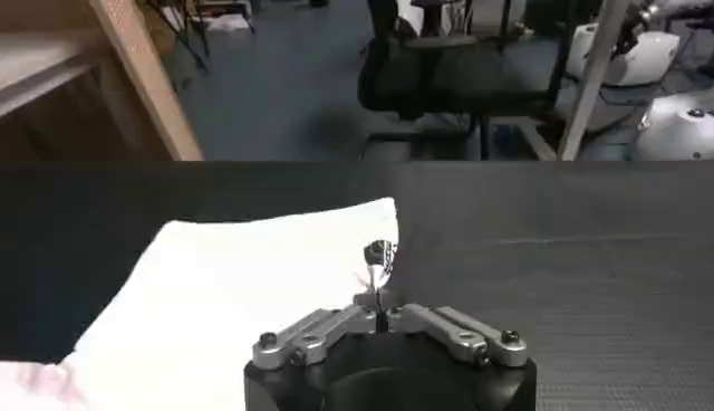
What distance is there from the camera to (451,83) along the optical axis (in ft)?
4.08

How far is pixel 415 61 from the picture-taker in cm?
123.1

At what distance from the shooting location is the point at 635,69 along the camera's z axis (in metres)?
2.02

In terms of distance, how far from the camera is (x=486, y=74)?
4.166ft

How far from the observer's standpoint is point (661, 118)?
147.1 cm

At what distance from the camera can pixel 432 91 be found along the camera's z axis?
1.26 meters
